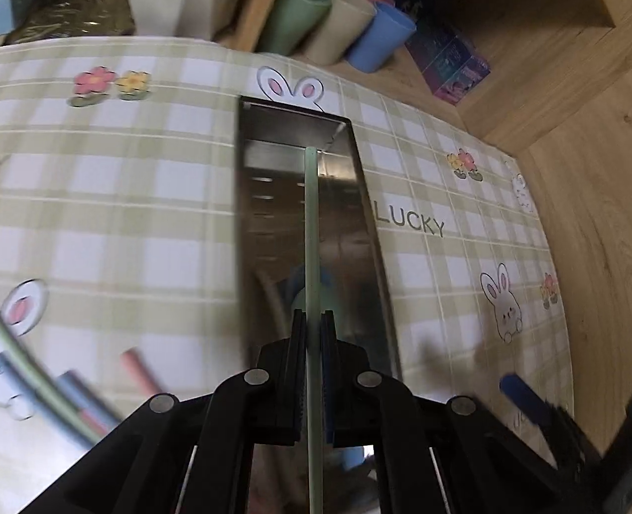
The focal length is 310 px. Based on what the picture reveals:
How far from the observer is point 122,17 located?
0.247m

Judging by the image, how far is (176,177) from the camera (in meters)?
0.198

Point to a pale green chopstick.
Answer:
(312, 227)

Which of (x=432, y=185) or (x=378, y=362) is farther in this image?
(x=432, y=185)

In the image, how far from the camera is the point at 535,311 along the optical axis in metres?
0.352

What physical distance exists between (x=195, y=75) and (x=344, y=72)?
0.756ft

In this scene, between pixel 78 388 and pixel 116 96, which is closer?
pixel 78 388

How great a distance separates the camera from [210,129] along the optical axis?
0.223m

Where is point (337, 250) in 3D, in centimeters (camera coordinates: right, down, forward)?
(1.6, -0.5, 23.5)

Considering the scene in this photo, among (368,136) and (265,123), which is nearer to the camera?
(265,123)

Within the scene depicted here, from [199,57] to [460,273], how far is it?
0.344 metres

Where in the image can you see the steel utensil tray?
[249,217]

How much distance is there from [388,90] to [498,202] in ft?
0.777

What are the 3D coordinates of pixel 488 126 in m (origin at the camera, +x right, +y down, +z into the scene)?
(0.303, -0.222, 0.438)

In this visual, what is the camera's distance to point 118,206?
173 mm

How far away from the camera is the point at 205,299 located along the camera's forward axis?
0.181m

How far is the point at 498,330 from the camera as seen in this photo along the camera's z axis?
0.297 meters

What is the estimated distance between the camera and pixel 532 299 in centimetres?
35.7

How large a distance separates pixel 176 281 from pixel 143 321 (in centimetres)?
3.3

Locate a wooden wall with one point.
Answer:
(613, 207)
